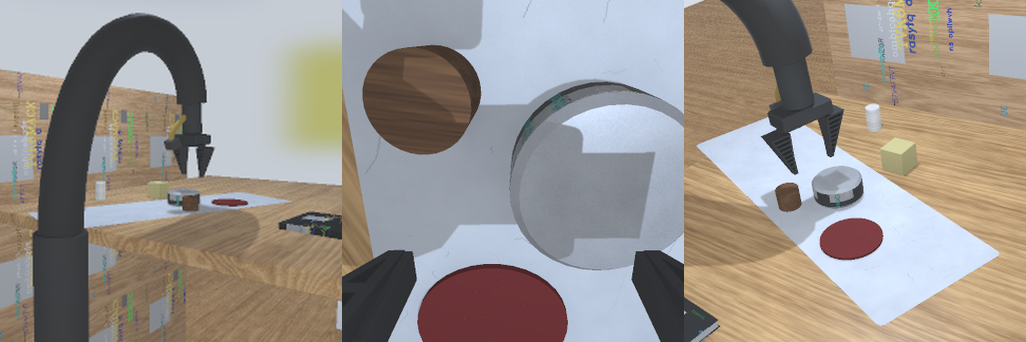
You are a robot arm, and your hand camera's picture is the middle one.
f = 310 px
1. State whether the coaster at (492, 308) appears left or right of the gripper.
Going by the photo, left.
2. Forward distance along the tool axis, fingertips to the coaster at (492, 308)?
3.1 in from the fingertips.
